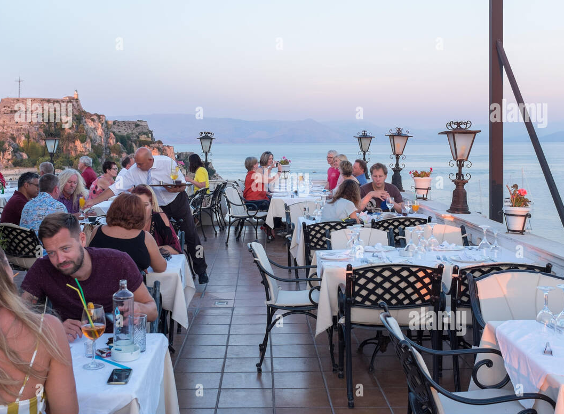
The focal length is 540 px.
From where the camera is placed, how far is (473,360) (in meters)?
3.75

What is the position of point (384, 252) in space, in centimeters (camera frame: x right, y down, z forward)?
(85, 38, 448)

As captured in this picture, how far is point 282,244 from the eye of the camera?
9.37m

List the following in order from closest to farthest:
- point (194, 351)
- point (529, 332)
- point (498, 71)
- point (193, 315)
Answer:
point (529, 332), point (194, 351), point (193, 315), point (498, 71)

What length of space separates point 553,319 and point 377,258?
1.77 metres

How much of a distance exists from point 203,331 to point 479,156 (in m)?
57.5

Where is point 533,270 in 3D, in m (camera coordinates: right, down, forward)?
(1.54, 0.39, 3.31)

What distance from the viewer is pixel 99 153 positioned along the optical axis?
60969mm

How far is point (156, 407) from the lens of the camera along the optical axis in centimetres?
225

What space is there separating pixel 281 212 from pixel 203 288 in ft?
11.2

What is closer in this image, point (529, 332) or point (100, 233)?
point (529, 332)

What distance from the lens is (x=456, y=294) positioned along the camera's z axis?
345cm

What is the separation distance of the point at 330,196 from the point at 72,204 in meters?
4.36

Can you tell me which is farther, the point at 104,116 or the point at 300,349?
the point at 104,116

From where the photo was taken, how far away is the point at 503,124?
6.25 metres

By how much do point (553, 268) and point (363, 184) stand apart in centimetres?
466

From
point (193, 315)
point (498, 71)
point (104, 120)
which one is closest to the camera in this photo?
point (193, 315)

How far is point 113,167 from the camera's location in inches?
325

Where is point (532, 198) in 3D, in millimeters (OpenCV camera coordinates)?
(18563, -631, 40097)

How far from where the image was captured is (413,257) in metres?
4.30

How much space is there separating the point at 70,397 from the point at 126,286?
26.5 inches

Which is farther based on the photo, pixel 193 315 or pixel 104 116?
pixel 104 116

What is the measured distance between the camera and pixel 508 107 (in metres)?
5.90
